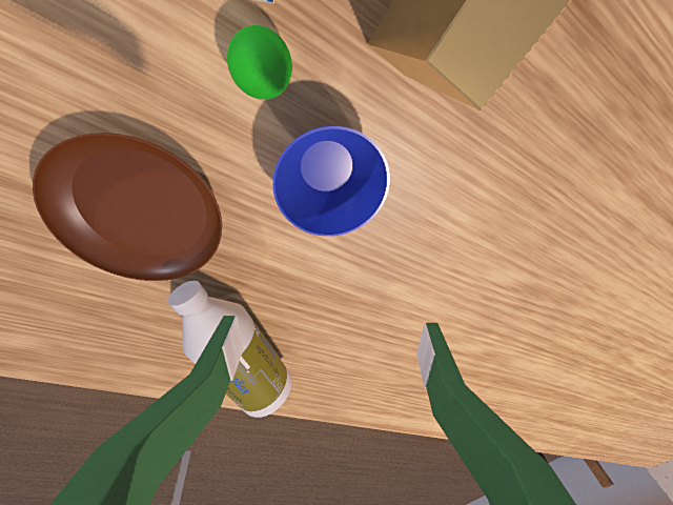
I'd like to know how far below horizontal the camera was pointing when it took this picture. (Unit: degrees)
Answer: 53 degrees
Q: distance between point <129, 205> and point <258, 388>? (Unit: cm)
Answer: 22 cm
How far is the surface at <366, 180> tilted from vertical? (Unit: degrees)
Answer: 30 degrees
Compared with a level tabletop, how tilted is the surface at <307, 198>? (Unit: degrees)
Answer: 58 degrees
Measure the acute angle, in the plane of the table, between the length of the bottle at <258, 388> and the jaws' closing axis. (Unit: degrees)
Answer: 73 degrees
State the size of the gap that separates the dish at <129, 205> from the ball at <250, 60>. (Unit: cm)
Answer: 7 cm
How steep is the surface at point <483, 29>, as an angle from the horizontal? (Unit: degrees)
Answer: 0 degrees
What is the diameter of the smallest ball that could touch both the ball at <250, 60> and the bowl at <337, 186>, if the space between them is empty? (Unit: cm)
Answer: 3 cm
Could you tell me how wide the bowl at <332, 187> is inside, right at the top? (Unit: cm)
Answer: 8 cm
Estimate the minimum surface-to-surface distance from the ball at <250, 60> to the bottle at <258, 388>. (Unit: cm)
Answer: 17 cm
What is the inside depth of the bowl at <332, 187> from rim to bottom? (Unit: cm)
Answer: 4 cm
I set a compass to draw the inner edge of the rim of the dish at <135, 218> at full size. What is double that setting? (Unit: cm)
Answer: 13 cm
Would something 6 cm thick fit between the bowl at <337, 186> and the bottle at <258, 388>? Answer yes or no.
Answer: yes
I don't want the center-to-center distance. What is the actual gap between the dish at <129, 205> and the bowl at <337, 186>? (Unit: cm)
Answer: 5 cm
